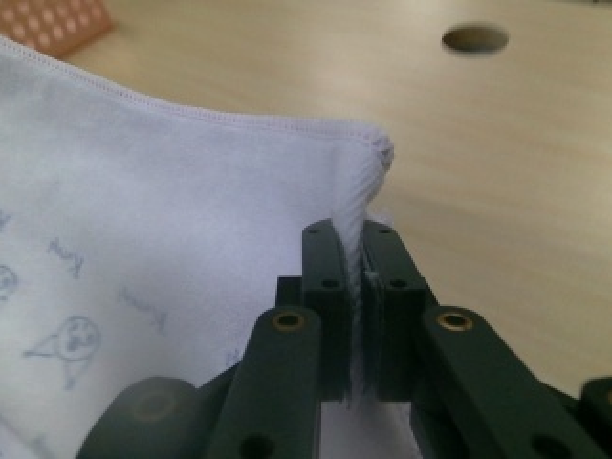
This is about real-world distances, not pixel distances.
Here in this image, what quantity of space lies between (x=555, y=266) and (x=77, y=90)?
23.8 cm

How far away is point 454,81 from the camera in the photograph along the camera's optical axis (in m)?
0.287

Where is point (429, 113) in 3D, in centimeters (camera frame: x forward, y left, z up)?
(27.0, -8.0, 7.5)

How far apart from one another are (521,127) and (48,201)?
0.258 meters

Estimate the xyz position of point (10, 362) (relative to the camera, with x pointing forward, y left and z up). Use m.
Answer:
(0.164, 0.117, -0.053)

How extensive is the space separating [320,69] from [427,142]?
11.8 cm

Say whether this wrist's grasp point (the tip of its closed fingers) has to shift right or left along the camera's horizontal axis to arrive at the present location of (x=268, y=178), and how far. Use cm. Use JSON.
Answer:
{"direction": "left", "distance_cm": 2.4}

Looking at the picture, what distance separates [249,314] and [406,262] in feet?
0.239

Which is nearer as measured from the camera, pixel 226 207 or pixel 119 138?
pixel 226 207

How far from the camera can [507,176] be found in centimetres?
22.6

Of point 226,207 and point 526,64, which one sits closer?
point 226,207

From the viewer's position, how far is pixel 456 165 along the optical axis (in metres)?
0.237

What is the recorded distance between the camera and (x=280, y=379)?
0.058m

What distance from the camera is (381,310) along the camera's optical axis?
0.080 meters

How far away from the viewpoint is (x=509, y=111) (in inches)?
10.18

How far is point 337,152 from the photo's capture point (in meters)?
0.137

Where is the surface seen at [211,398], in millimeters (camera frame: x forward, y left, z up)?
(60, 14, -25)

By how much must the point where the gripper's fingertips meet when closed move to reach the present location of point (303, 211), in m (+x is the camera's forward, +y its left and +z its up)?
(0.034, 0.011, 0.015)

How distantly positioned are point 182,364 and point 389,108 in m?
0.211

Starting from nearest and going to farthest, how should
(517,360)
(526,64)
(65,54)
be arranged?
(517,360)
(526,64)
(65,54)

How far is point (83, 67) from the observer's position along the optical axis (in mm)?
389

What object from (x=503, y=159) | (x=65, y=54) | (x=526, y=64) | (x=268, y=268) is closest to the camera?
(x=268, y=268)

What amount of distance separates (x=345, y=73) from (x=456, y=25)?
0.105 m

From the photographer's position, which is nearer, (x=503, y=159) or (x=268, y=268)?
(x=268, y=268)

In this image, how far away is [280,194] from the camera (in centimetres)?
15.5

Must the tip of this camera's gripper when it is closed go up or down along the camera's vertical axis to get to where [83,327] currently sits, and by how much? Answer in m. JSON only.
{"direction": "down", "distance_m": 0.031}

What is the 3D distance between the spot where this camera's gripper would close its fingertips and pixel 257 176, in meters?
0.065
